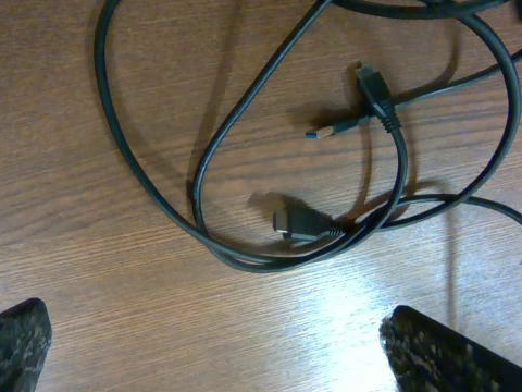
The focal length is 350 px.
- How far away from the fingertips is the small plug at (301, 223) in inches? Roughly is fine.
- 5 inches
